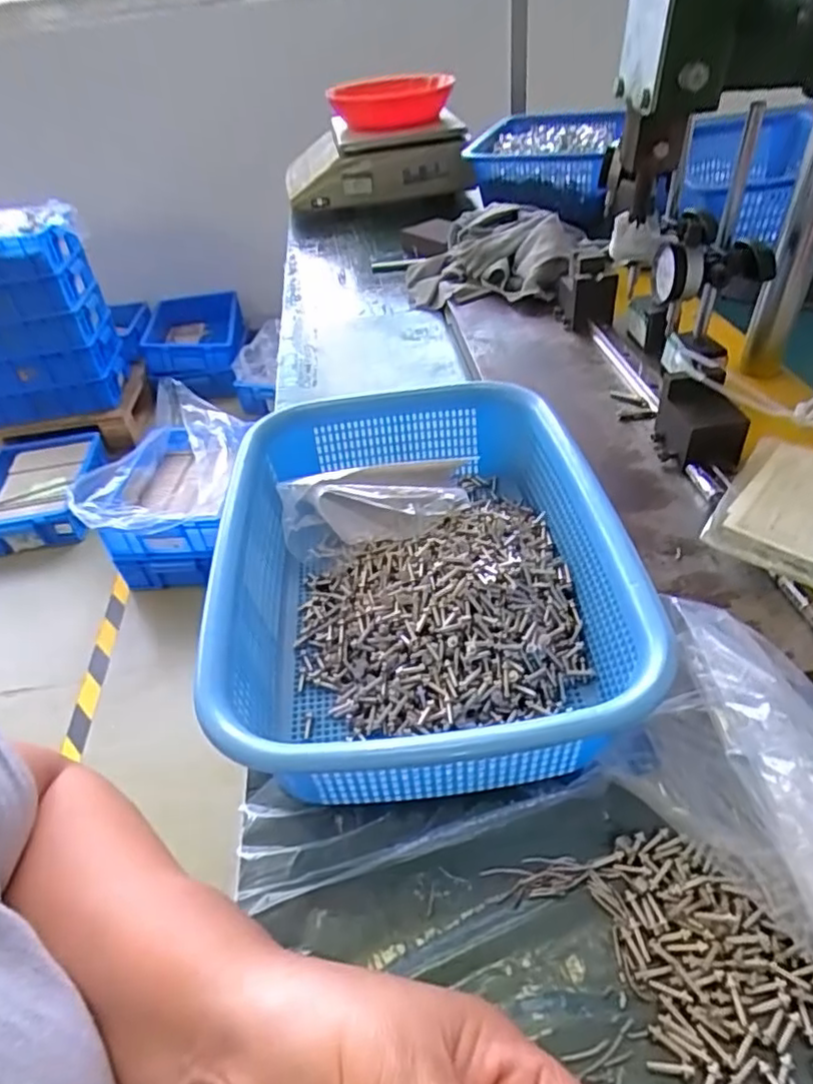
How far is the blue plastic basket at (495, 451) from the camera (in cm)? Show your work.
Endpoints: (198, 637), (673, 634)
Actual size ≈ 27.3 cm
Apparent size = √((673 − 198)² + (637 − 634)²) = 475 px
Focal length ≈ 650 px
Depth = focal length × actual size / apparent size = 650 × 27.3 / 475 = 37.4 cm
